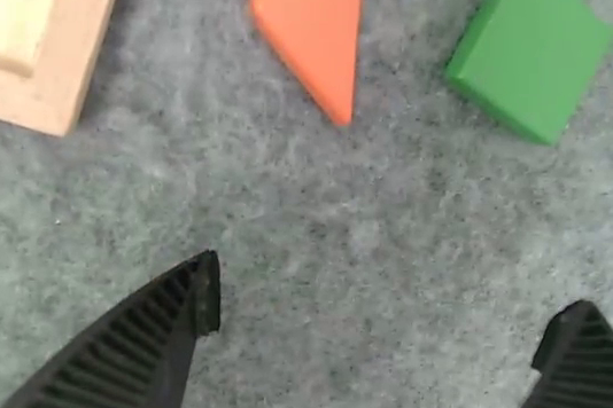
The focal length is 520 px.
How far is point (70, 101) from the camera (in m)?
0.108
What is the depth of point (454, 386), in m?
0.153
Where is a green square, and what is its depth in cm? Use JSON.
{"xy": [527, 48], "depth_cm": 13.2}
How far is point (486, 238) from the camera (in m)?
0.149
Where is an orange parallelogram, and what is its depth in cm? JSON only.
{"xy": [309, 4], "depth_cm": 11.8}
